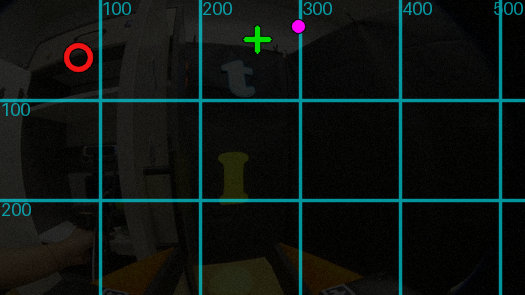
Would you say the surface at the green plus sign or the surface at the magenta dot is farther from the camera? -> The surface at the magenta dot.
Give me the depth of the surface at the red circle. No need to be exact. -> Roughly 31 cm.
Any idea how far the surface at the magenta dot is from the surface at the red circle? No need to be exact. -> Roughly 188 cm.
